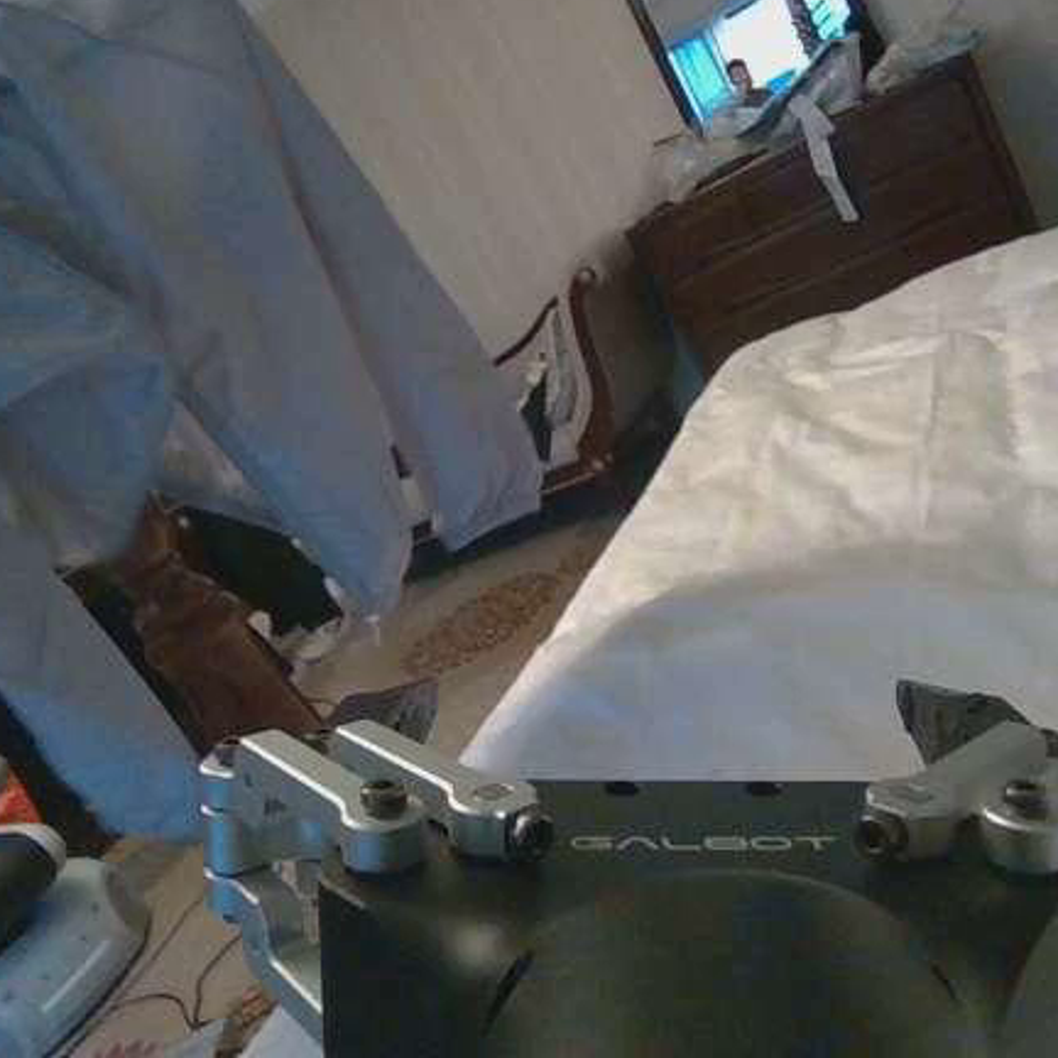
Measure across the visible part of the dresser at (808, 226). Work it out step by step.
Actual size ≈ 115.9 cm
Edge pixels: (657, 293), (1002, 140)
Apparent size = √((1002 - 657)² + (293 - 140)²) = 377 px
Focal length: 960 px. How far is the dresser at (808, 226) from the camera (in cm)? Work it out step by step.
Depth = focal length × actual size / apparent size = 960 × 115.9 / 377 = 295.1 cm
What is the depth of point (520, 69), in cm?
359.2
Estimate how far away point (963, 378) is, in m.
1.067
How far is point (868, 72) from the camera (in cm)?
303.1
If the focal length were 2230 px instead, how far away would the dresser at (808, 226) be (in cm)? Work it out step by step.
Depth = focal length × actual size / apparent size = 2230 × 115.9 / 377 = 685.6 cm
